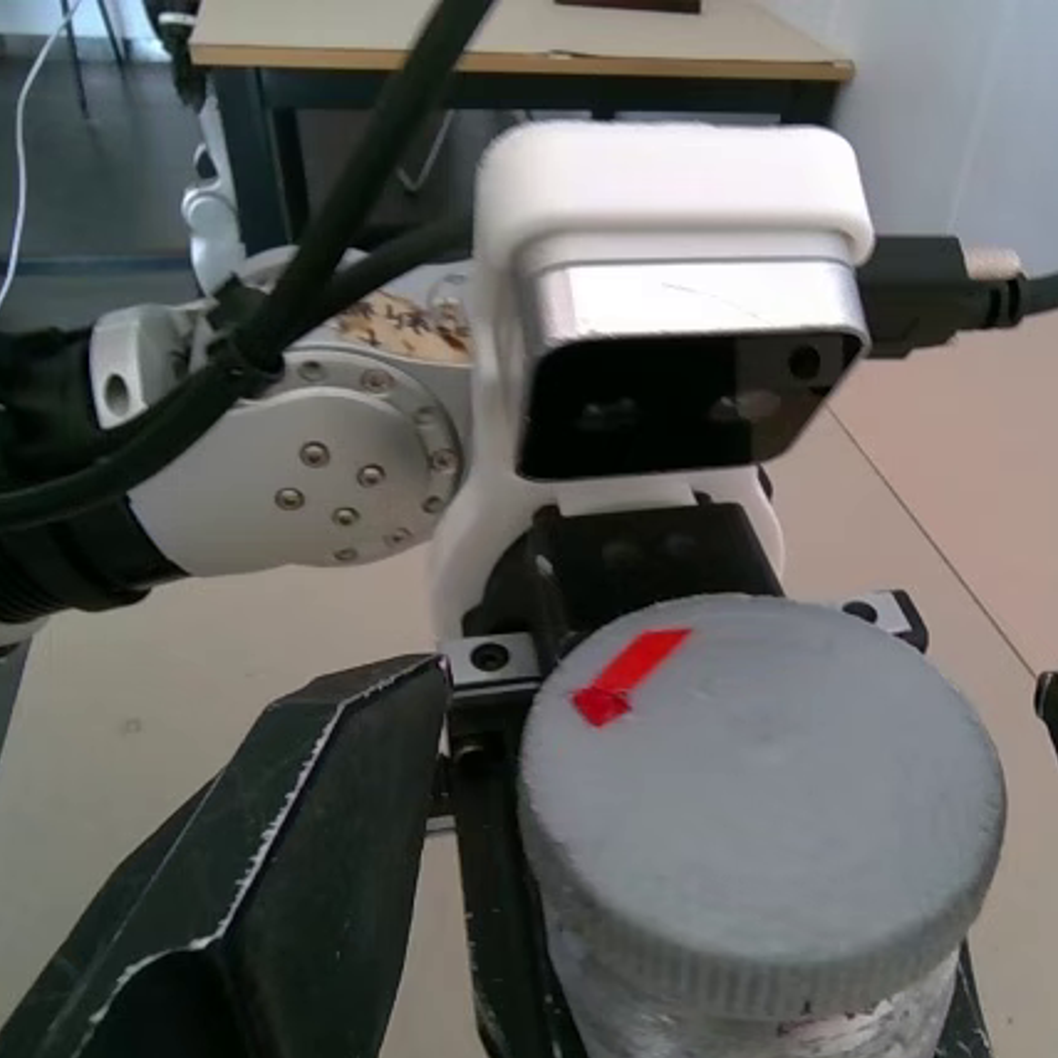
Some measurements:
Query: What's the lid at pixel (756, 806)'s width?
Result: approx. 0.044 m
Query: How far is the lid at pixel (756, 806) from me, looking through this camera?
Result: approx. 0.088 m
